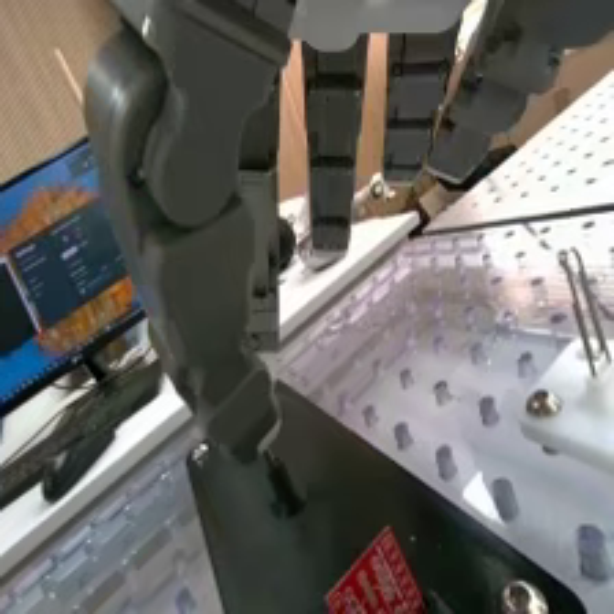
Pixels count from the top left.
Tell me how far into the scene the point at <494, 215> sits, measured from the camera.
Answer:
Maybe 297 millimeters.
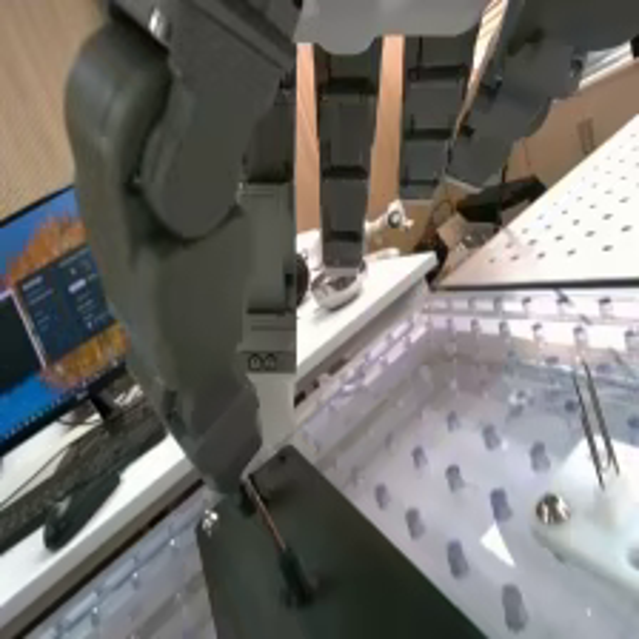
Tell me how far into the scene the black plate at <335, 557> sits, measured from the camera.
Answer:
Maybe 156 millimeters.
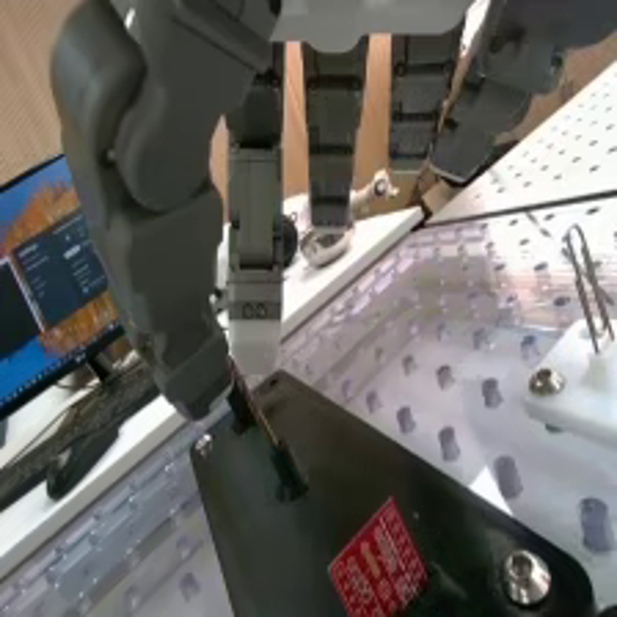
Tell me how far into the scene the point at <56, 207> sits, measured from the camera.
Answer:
Maybe 800 millimeters.
